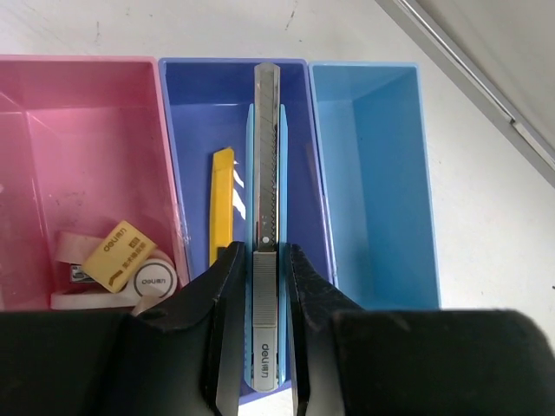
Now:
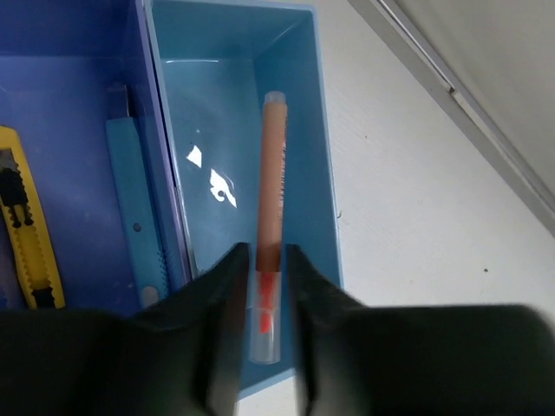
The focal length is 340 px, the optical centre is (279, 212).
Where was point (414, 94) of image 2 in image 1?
[479, 125]
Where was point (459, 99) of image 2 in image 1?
[519, 128]
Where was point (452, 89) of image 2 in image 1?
[513, 120]
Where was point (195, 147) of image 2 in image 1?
hidden
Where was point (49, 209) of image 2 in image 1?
[207, 216]
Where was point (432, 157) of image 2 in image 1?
[497, 179]
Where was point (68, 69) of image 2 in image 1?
[225, 113]
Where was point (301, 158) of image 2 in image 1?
[398, 177]
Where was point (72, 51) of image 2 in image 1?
[232, 100]
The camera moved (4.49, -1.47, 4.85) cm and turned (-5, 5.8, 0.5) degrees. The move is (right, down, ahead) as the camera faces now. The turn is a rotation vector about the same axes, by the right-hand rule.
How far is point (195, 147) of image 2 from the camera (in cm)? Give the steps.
In image 1: hidden, so can't triangulate
Depth ≈ 20.1 cm
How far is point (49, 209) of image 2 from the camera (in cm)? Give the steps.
In image 1: (207, 216)
Lens distortion: small
Corrected for the turn = (207, 216) rotated by (5, -5.8, -0.5) degrees = (170, 187)
Disparity in x = 170 − 49 = 121 px
Pixels from centre = 170 − 279 = -109 px
Depth = (focal length × move right − pixels from centre × move ahead) ÷ disparity = (340 × 4.49 − (-109) × 4.85) ÷ 121 = (1526.6 − (-528.65)) ÷ 121 = 2055.25 ÷ 121 = 17.0 cm
